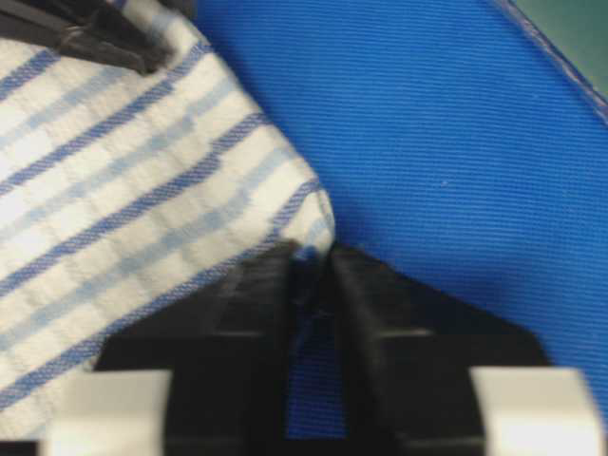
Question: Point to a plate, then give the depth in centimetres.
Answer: The camera can't see the plate from here.

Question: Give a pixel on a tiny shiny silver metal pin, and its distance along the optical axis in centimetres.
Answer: I can't spot any tiny shiny silver metal pin.

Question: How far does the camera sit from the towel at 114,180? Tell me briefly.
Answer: The camera sees the towel at 114,180 at a depth of 17.4 centimeters.

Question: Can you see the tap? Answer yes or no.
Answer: no

